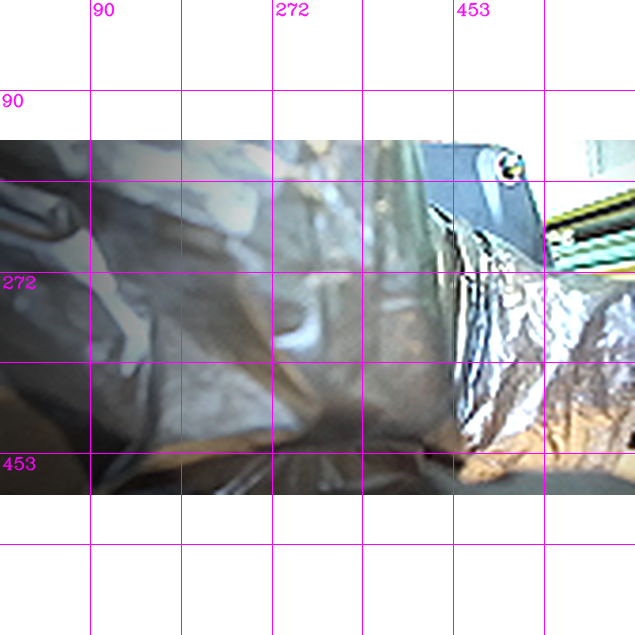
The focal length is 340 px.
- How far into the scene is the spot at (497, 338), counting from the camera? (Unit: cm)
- 13.0 centimetres
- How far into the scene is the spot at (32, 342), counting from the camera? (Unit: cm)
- 8.0 centimetres
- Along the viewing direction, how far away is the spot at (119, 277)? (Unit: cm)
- 8.3 centimetres
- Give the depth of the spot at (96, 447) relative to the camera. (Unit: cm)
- 8.6 centimetres
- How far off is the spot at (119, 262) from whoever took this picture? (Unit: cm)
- 8.3 centimetres
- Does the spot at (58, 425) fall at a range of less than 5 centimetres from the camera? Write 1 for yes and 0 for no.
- 0
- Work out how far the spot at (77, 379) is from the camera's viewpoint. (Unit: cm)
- 8.3 centimetres
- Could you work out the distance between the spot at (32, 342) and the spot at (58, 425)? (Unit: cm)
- 2.2 centimetres
